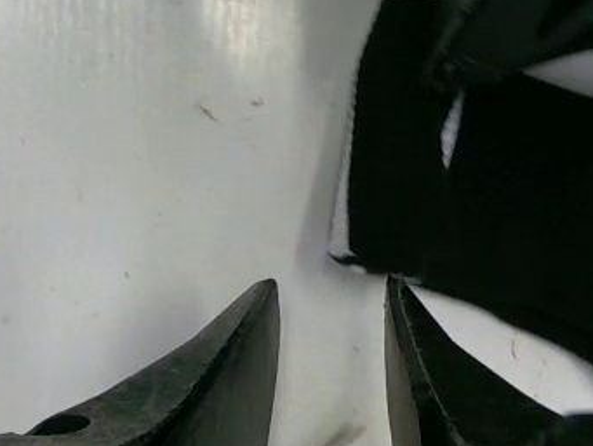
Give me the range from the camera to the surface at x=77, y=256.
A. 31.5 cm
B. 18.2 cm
B. 18.2 cm
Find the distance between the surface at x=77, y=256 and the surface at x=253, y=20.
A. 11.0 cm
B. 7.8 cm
B. 7.8 cm
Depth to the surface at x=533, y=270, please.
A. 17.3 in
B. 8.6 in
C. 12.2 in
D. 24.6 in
B. 8.6 in
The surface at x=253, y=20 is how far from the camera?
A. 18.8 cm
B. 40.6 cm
A. 18.8 cm
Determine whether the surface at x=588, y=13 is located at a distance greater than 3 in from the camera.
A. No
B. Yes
B. Yes
